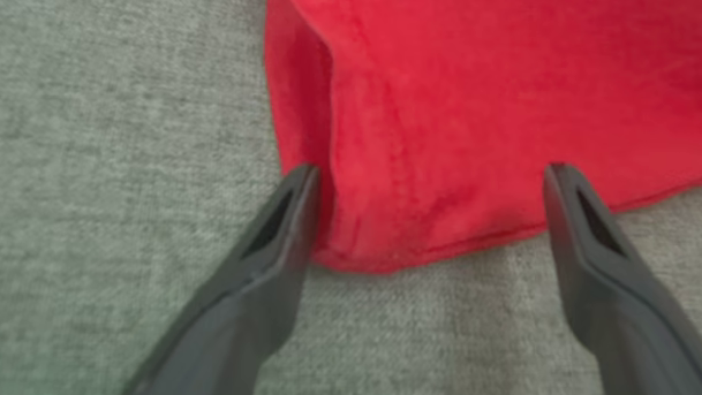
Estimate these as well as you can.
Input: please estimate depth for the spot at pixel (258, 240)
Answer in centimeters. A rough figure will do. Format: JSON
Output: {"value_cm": 9}
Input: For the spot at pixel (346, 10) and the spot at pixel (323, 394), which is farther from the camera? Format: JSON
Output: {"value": "spot at pixel (346, 10)"}
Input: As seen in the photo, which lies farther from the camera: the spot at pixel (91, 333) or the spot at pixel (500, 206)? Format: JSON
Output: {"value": "spot at pixel (500, 206)"}
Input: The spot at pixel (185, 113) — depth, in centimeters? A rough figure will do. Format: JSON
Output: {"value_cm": 11}
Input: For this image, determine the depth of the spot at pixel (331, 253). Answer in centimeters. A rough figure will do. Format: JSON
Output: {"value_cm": 10}
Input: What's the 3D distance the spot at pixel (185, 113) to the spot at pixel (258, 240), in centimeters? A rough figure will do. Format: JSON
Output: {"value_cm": 4}
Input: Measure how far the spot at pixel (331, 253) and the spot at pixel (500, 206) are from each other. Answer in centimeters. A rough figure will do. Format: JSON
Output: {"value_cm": 4}
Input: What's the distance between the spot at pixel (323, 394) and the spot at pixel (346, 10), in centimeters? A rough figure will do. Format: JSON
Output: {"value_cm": 7}
